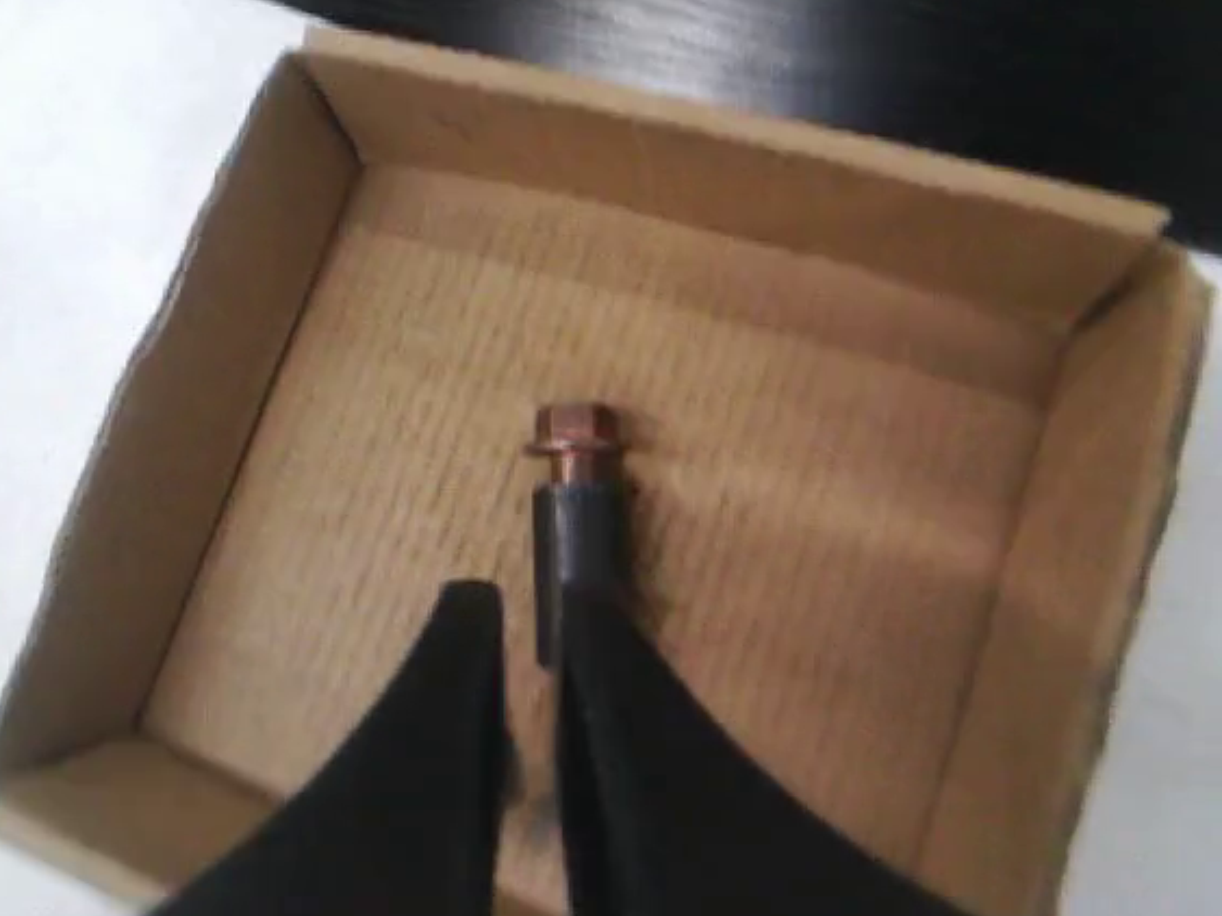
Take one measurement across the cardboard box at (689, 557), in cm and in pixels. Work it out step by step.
Physical size ≈ 16.9 cm
Opposite edges: (100, 435), (1122, 648)
Apparent size = sqrt((1122 - 100)^2 + (648 - 435)^2) = 1044 px
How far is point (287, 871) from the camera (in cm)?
6.5
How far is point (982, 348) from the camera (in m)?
0.203
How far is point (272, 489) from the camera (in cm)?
22.5
